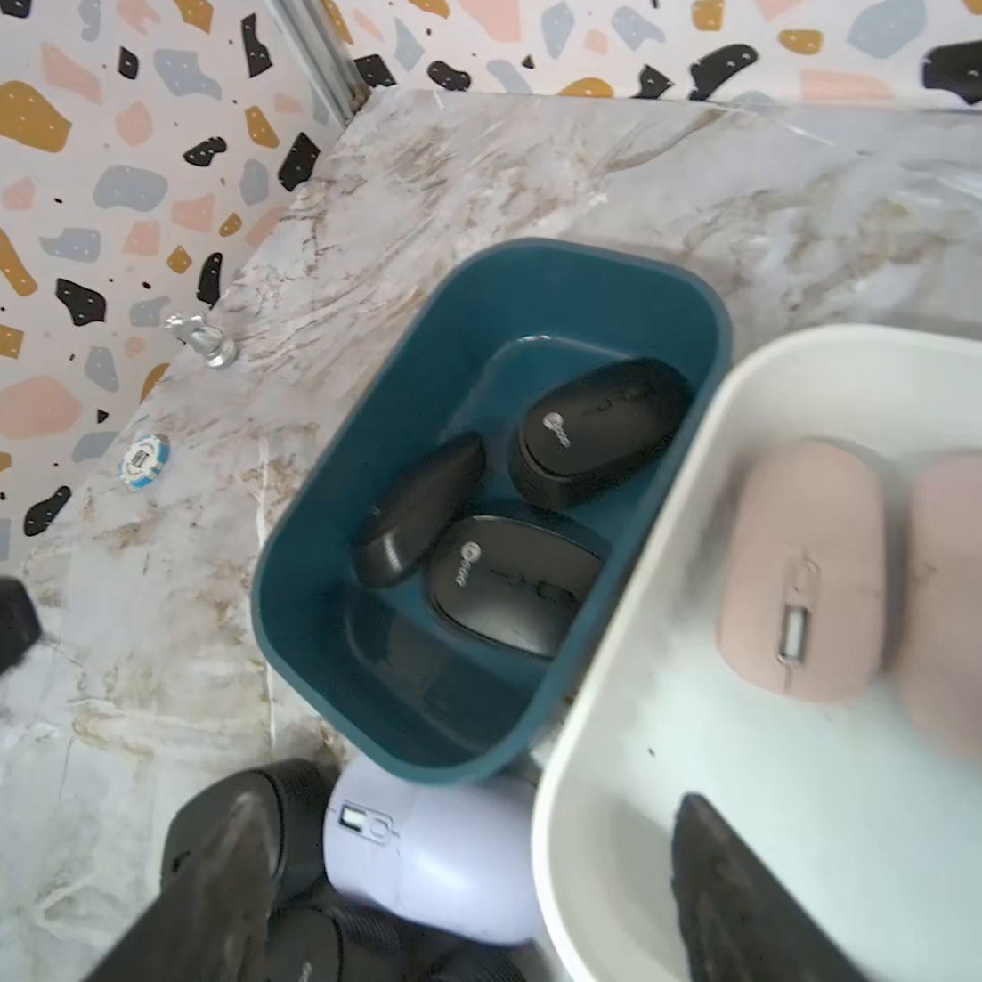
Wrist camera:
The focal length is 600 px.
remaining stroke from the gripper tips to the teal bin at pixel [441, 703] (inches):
6.2
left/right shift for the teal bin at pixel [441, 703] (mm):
left by 17
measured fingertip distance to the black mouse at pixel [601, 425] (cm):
23.1
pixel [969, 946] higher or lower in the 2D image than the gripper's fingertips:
lower
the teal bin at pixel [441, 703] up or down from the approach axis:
down
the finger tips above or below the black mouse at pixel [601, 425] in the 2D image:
below
